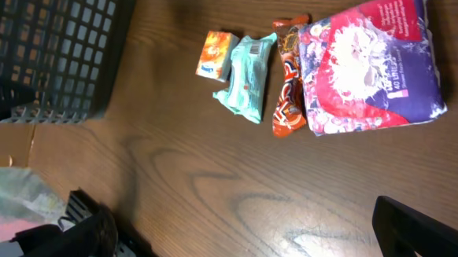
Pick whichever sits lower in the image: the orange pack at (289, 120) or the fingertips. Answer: the fingertips
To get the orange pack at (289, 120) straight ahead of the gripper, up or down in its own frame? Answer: down
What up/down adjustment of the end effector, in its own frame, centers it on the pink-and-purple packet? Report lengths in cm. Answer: up by 2.2 cm
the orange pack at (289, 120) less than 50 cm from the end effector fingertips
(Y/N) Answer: Y
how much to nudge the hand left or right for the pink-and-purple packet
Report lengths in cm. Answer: right by 12.6 cm
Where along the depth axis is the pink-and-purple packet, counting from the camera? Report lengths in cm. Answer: around 24.0 cm
